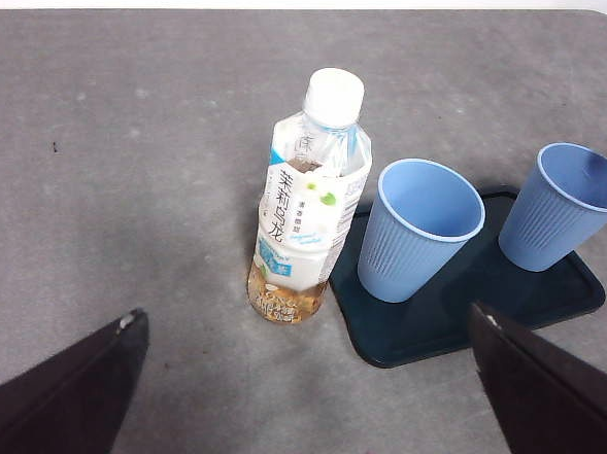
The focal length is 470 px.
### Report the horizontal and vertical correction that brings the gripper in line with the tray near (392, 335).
67 mm to the right and 162 mm down should do it.

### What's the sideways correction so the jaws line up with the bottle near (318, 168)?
Something like 4 mm to the right.

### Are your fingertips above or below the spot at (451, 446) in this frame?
In the frame, the fingertips are above the spot at (451, 446).

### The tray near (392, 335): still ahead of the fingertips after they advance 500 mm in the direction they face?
No.

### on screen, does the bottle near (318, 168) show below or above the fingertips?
The bottle near (318, 168) appears above the fingertips in the picture.

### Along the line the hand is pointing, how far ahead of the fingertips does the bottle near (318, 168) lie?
Approximately 147 mm.

